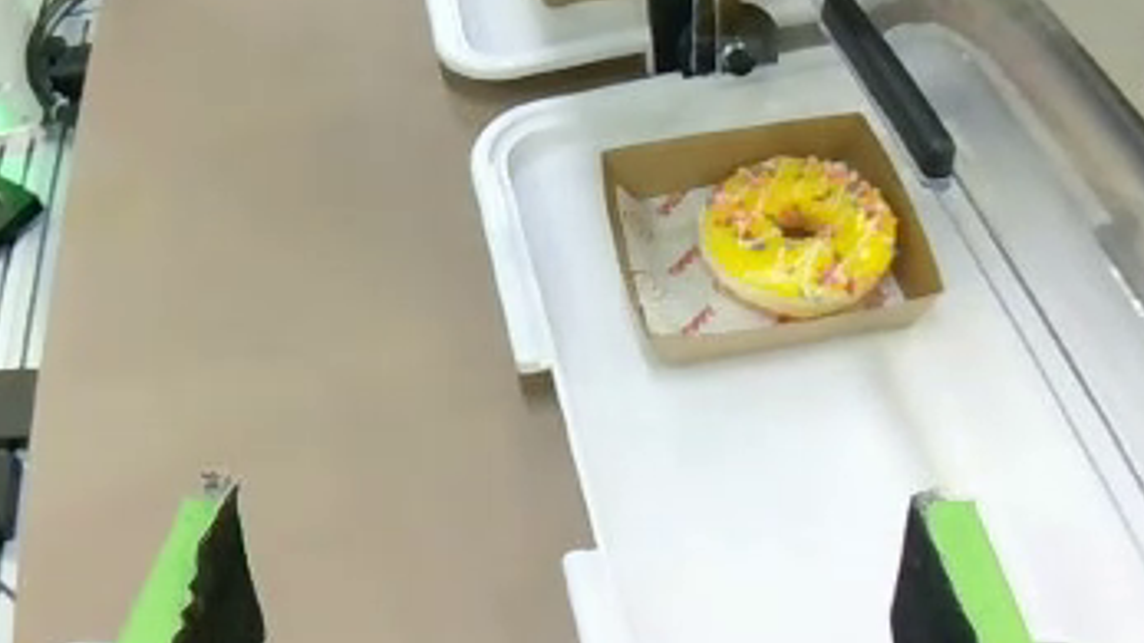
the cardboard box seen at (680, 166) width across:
14.9cm
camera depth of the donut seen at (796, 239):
56.6cm
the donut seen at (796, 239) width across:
9.4cm
